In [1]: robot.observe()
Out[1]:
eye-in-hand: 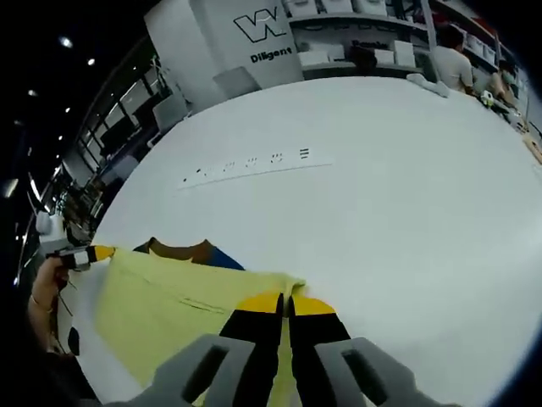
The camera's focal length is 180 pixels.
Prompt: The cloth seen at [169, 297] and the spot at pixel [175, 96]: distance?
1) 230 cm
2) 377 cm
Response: 1

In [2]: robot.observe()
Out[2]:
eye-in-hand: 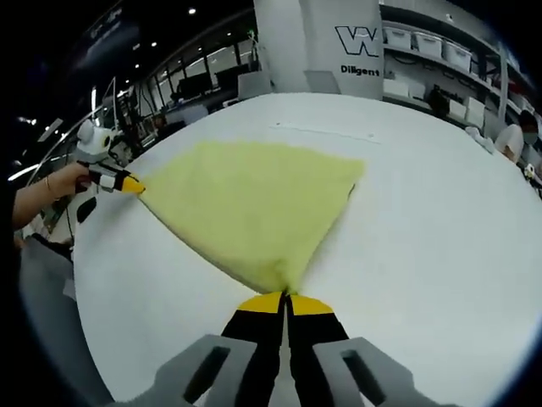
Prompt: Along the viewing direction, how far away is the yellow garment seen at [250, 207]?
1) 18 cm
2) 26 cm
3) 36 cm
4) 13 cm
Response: 1

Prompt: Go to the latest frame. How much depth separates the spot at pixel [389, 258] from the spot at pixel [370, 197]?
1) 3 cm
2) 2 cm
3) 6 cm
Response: 3

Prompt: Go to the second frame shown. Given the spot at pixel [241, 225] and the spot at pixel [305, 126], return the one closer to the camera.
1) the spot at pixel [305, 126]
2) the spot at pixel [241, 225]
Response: 2

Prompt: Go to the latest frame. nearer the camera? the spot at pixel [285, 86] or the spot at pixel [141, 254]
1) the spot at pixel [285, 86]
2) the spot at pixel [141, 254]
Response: 2

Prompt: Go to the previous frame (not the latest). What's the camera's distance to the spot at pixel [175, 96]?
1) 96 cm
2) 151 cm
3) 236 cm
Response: 2

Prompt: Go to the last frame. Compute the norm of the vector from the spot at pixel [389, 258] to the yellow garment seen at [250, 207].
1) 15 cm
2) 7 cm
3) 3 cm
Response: 1

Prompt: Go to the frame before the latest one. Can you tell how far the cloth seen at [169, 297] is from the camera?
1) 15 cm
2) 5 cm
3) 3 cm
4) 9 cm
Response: 1

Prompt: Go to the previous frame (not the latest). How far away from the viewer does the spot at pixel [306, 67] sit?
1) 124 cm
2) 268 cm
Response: 1

